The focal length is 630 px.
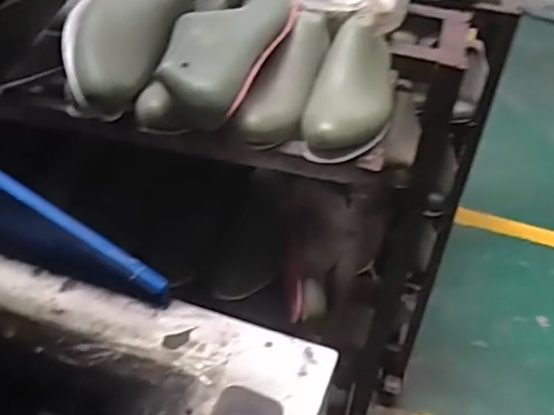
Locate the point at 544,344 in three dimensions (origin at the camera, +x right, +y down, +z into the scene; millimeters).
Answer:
(840, 429, 1963)

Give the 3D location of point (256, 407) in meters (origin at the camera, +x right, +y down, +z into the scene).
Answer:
(-0.019, 0.181, 0.566)

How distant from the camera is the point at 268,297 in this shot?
830mm

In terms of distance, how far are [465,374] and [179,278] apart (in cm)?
126.3

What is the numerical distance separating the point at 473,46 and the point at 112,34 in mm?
880

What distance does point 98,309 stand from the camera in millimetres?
737

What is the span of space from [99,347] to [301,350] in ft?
0.741

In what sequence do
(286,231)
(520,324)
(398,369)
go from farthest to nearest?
(520,324) → (398,369) → (286,231)

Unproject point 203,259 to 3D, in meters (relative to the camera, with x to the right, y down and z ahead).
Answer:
(-0.105, 0.075, 0.902)

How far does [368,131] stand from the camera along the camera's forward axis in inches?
26.74

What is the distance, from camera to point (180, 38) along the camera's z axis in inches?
25.75

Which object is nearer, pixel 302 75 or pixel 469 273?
pixel 302 75

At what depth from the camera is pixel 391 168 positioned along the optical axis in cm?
94.7

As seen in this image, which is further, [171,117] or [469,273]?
[469,273]

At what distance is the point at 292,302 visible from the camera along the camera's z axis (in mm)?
783

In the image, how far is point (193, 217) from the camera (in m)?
0.904

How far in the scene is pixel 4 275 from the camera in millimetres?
765

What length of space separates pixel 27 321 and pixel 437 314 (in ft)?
5.106

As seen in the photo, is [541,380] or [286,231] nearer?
[286,231]

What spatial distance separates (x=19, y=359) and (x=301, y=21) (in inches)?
19.67

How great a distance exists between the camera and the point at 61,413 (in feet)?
2.169

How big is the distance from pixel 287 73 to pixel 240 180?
23.6cm

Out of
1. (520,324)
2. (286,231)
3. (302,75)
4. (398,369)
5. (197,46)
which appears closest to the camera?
(197,46)
